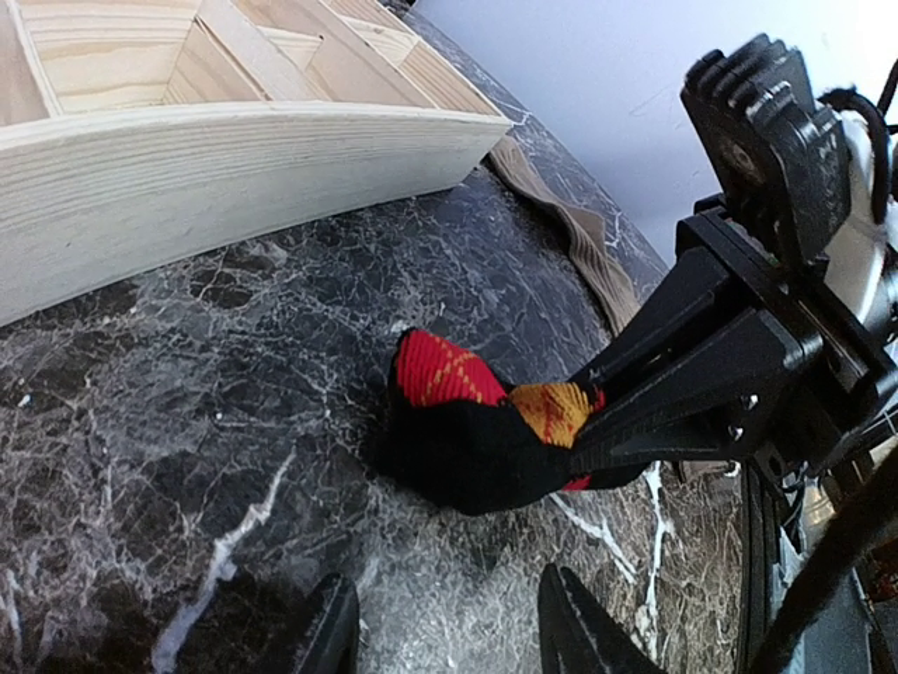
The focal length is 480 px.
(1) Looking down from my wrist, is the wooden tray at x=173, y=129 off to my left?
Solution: yes
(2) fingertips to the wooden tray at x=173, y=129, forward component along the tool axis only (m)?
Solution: 0.033 m
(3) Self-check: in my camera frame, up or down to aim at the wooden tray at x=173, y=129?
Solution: up
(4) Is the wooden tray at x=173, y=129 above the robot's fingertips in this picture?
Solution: yes
